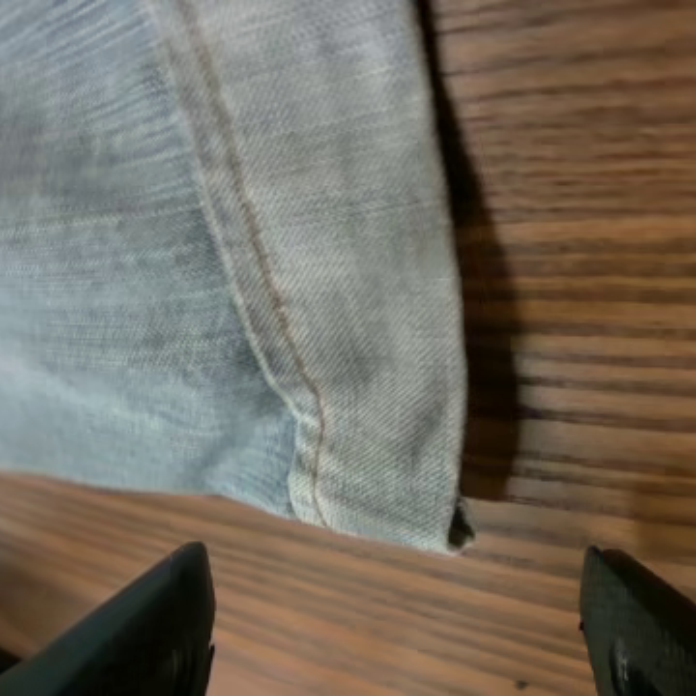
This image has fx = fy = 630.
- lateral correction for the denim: 5.0 cm left
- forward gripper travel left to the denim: 3.3 cm
